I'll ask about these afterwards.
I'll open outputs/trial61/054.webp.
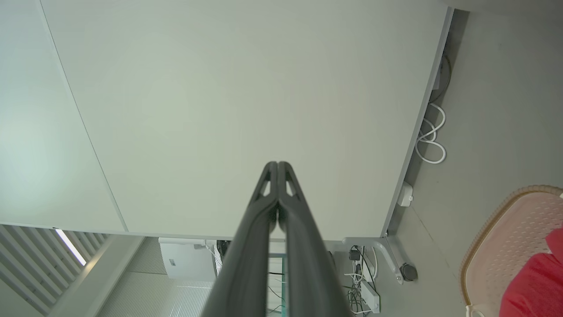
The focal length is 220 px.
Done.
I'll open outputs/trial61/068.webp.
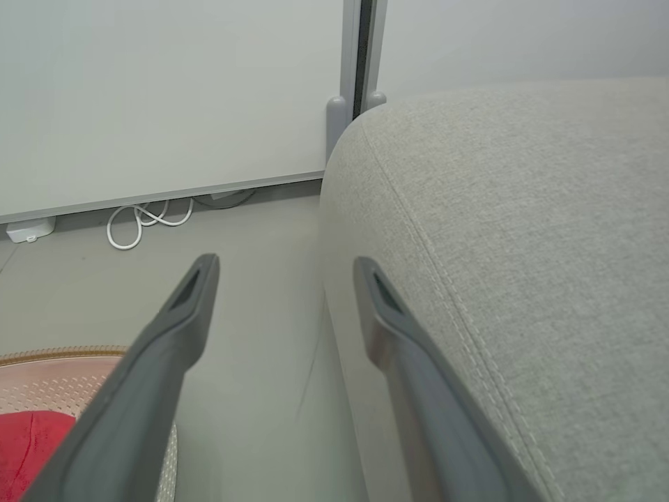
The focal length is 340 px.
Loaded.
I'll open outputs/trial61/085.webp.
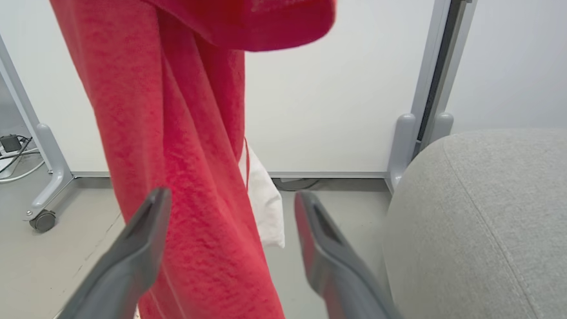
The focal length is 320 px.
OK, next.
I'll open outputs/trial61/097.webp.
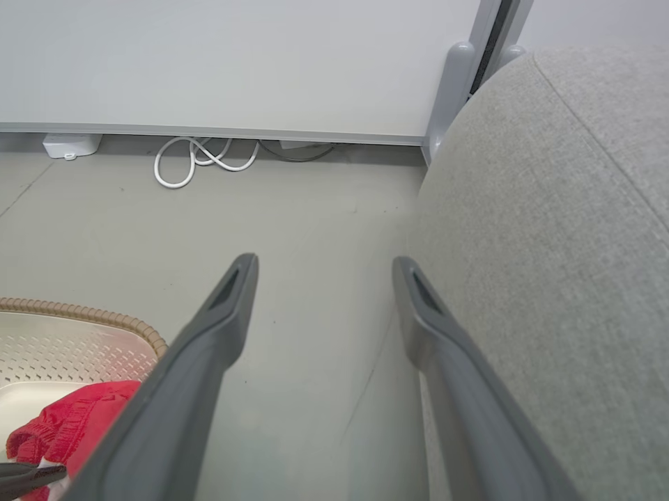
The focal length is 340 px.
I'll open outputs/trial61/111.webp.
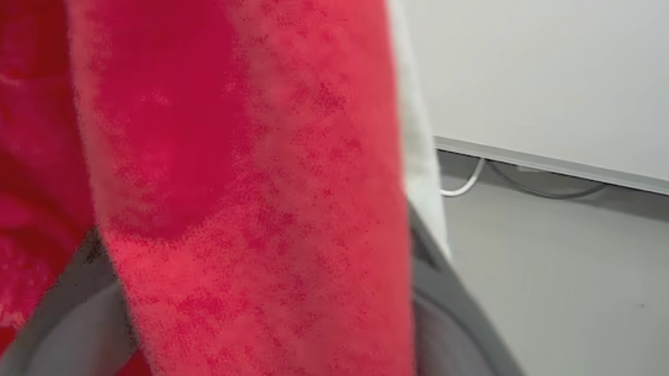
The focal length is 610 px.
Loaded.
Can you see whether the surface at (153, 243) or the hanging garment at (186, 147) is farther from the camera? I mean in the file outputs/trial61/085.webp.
The hanging garment at (186, 147)
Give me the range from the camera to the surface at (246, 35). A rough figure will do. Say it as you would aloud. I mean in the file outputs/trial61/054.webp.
Sixty centimetres
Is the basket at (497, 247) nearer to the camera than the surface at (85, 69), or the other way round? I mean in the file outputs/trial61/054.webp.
The basket at (497, 247)
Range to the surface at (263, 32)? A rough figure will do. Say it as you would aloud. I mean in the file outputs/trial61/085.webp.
Eleven centimetres
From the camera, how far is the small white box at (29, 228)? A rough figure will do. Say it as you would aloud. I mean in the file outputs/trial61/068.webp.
Sixty-eight centimetres
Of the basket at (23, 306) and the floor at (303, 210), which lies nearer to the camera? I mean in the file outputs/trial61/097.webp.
The basket
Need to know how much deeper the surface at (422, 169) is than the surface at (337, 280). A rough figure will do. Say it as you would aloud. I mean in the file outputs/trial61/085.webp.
Forty-one centimetres
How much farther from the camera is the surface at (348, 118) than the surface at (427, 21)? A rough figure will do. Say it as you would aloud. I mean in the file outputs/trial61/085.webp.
Eleven centimetres
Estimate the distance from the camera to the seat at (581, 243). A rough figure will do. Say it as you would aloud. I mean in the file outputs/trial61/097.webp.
Fifteen centimetres
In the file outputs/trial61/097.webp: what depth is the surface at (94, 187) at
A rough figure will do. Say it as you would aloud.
Sixty-one centimetres
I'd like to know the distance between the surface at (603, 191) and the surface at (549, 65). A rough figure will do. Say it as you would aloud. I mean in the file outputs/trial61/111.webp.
Twenty-four centimetres
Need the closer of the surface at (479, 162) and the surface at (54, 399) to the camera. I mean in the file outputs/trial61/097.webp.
The surface at (479, 162)
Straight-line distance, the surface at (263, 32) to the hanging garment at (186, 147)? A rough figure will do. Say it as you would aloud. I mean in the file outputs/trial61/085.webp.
Six centimetres
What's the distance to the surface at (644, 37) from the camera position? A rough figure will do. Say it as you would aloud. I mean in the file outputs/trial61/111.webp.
Sixty-three centimetres
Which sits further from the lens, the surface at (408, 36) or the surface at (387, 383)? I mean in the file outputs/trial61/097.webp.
The surface at (408, 36)
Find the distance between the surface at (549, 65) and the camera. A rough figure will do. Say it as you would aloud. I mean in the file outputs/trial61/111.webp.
Sixty-eight centimetres
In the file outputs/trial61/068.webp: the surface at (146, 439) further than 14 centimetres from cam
No
